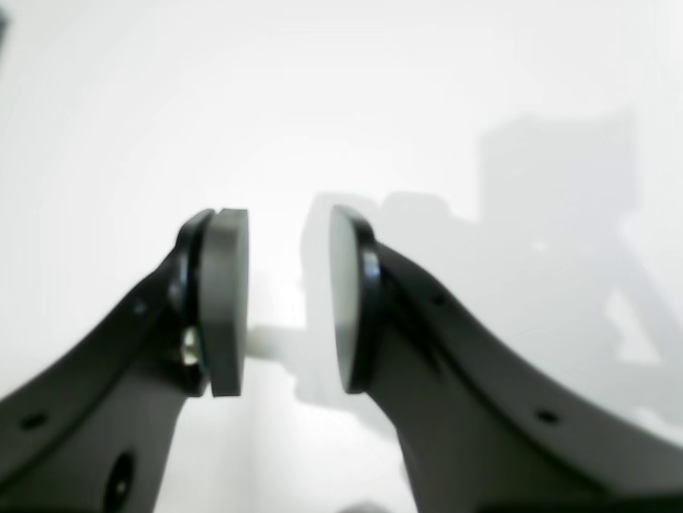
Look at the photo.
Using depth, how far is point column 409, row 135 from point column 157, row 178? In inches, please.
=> approx. 4.1 inches
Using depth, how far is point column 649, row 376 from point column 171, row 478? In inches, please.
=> approx. 6.6 inches
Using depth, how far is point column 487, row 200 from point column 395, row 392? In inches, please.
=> approx. 3.7 inches
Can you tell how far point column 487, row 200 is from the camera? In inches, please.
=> approx. 6.2 inches
